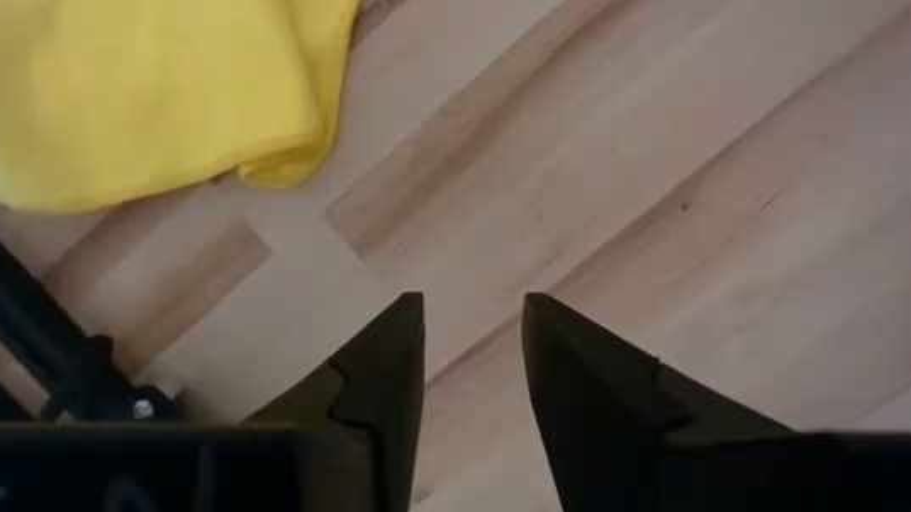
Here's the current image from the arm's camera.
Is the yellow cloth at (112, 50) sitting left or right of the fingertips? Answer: Left
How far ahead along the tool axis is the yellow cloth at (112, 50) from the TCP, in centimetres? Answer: Approx. 15.1 cm
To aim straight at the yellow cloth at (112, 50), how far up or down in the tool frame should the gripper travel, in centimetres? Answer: 4.7 cm up
